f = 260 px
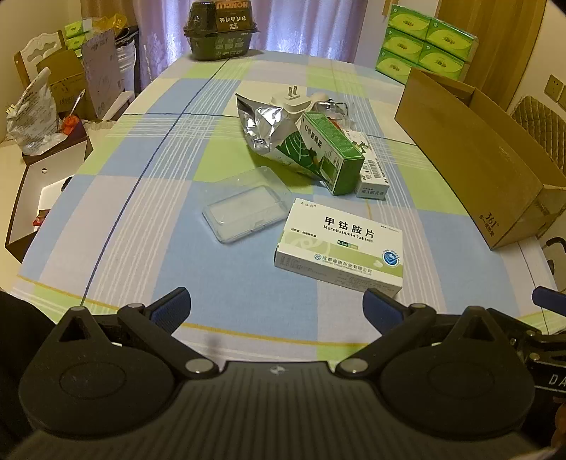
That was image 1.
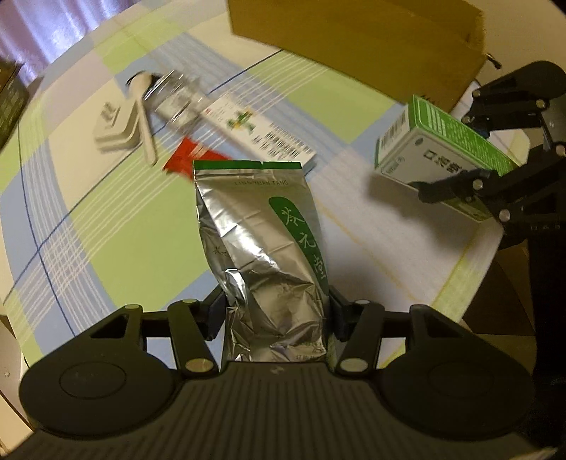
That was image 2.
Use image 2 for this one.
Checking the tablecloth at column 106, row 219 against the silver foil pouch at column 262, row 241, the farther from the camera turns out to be the tablecloth.
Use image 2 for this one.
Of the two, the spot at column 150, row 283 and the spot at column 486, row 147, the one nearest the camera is the spot at column 486, row 147.
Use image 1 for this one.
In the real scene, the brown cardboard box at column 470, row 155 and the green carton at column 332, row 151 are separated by 8.9 in, point to point.
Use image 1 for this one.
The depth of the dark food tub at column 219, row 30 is 20.4 in.
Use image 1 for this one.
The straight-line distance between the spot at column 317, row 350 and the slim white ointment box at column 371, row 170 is 9.0 in.
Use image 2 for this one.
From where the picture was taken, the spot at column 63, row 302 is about 8.6 in away.
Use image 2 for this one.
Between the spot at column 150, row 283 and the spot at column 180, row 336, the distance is 7.0 in.
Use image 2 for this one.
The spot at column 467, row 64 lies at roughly 7.0 in from the camera.
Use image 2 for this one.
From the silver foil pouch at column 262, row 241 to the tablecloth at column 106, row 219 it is 8.6 in.
